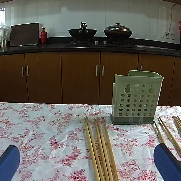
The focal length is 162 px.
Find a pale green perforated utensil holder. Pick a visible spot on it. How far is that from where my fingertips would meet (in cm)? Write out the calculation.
Where the fingertips would meet: at (87, 143), depth ≈ 13.1 cm
Pale green perforated utensil holder: at (137, 98), depth ≈ 41.1 cm
Forward = object depth - fingertip depth = 41.1 - 13.1 = 28.0 cm
Right of the fingertips ≈ 13.0 cm
Down from the fingertips ≈ -4.2 cm
Straight-line distance = √(forward² + right² + down²) = √(28.0² + 13.0² + (-4.2)²) = 31.2 cm
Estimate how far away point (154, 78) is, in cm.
38.5
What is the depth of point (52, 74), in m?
1.53
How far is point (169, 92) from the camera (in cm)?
157.6
